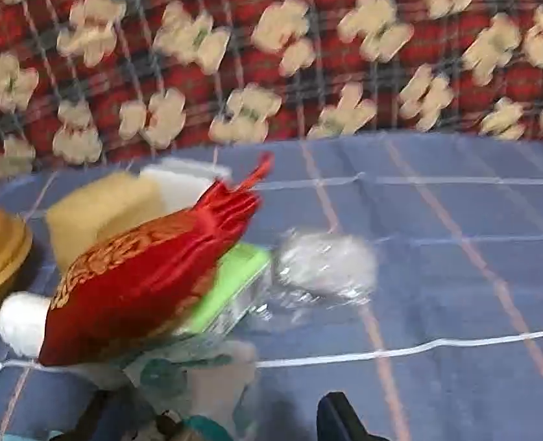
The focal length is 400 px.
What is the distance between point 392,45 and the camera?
0.386 m

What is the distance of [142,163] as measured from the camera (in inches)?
15.89

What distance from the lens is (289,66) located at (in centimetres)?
39.8

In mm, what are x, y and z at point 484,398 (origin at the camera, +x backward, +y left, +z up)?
(-152, -102, -75)

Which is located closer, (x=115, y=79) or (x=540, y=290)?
(x=540, y=290)

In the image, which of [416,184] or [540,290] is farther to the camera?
[416,184]

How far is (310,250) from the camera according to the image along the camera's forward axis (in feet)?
0.709

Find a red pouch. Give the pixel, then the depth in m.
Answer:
(148, 285), 0.119 m

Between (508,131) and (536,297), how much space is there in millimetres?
316

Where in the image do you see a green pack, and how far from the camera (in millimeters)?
(233, 285), 189 millimeters

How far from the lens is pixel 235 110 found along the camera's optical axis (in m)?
0.419

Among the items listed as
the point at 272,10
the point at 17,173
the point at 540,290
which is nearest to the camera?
the point at 540,290

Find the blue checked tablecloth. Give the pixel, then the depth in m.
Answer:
[505,336], 0.182 m

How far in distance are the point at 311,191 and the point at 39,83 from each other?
0.302m

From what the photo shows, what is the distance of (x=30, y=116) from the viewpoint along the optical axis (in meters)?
0.374

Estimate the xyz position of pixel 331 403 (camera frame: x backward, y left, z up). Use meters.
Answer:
(-0.100, -0.017, -0.049)

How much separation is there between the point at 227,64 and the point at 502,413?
37.7 centimetres

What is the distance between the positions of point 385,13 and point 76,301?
0.397m

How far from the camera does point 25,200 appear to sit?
0.358 metres

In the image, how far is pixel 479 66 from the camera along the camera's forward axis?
397mm
